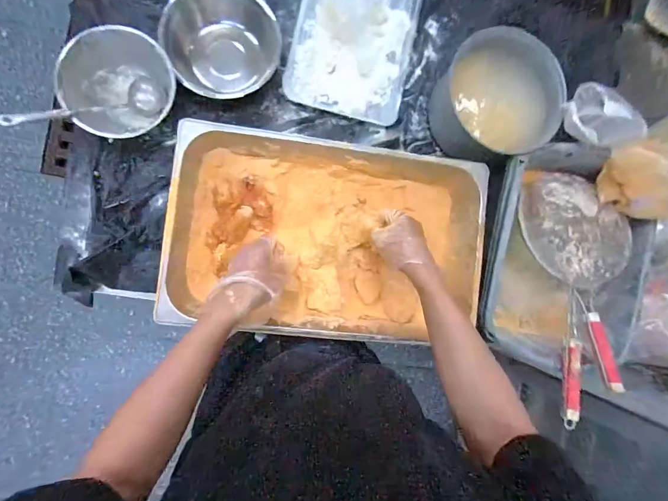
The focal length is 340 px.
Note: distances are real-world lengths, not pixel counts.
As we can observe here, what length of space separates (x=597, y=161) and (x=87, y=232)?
95.8 cm

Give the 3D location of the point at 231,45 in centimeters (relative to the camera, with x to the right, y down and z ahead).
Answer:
(-20.4, -40.6, 66.5)

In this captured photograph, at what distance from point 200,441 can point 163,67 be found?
2.011 ft

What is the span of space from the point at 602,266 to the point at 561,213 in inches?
4.92

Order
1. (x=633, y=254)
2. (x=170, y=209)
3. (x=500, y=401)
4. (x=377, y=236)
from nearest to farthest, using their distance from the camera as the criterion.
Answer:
(x=500, y=401) < (x=170, y=209) < (x=377, y=236) < (x=633, y=254)

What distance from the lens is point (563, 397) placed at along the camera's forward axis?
0.605 m

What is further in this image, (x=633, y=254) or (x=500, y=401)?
(x=633, y=254)

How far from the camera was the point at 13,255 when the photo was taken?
1.863ft

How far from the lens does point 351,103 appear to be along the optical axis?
708 millimetres

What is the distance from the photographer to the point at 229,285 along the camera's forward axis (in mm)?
453

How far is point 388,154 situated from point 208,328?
41.1 cm

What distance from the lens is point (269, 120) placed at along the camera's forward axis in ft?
2.304

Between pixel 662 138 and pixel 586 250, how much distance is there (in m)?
0.489

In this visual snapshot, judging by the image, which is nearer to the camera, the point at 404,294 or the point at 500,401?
the point at 500,401

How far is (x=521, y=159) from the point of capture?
0.620 m

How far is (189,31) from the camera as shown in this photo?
627 millimetres

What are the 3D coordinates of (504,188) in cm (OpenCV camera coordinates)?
(31.5, -11.6, 63.7)

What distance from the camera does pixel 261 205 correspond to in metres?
0.632

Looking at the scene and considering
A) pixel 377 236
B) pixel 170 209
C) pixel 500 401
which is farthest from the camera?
pixel 377 236

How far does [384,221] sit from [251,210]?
244mm

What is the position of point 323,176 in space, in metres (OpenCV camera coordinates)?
(-0.022, -0.145, 0.658)

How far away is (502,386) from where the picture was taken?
446 mm
